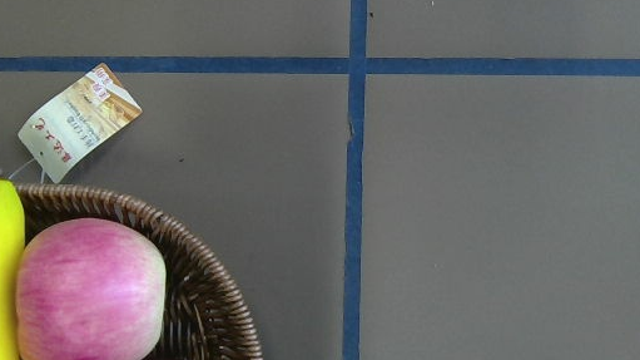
| length estimate for the paper tag | 72 mm |
| breadth of the paper tag | 43 mm |
| the pink apple depth (from camera) | 282 mm |
